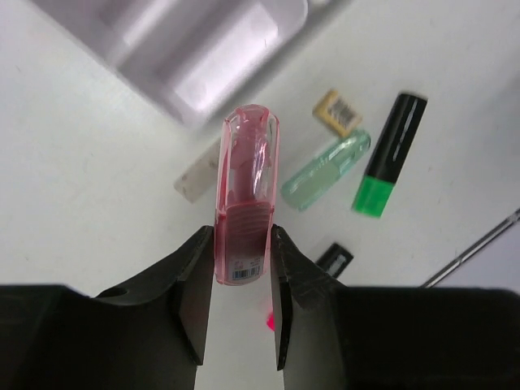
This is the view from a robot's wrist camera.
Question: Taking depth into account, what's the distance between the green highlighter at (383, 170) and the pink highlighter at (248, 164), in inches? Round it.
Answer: Estimated: 7 inches.

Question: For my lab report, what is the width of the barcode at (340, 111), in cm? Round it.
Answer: I'd say 2 centimetres.

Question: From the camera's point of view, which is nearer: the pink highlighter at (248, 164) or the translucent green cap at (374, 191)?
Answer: I'd say the pink highlighter.

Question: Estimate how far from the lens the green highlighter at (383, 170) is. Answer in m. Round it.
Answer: 0.26 metres from the camera.

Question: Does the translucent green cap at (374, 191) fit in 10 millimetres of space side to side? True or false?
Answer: False.

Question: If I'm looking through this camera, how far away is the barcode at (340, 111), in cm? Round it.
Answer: The depth is 25 centimetres.

